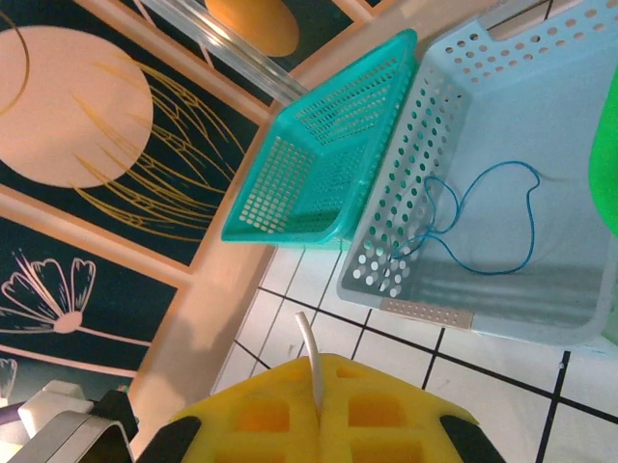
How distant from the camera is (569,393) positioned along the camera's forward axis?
238mm

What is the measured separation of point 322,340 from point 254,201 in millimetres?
289

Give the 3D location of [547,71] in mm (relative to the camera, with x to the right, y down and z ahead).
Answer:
(230, -158, 363)

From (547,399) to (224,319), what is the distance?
1.918ft

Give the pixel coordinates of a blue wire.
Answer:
(482, 223)

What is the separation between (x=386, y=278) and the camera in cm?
36.6

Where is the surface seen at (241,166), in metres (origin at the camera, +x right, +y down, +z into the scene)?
(-0.131, -0.135, 0.745)

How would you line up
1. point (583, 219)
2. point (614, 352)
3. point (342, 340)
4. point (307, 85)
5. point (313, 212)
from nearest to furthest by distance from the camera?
1. point (614, 352)
2. point (583, 219)
3. point (342, 340)
4. point (313, 212)
5. point (307, 85)

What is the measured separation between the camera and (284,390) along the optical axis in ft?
0.238

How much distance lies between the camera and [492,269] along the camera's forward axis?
317mm

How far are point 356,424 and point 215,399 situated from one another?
0.027 metres

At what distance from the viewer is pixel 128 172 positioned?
2.123 feet

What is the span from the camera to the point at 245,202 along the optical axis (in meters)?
0.652

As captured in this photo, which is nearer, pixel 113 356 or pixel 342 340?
pixel 342 340

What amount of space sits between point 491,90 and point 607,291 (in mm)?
310

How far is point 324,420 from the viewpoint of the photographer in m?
0.062

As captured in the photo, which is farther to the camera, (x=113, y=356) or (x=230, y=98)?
(x=230, y=98)

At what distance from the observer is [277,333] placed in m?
0.557
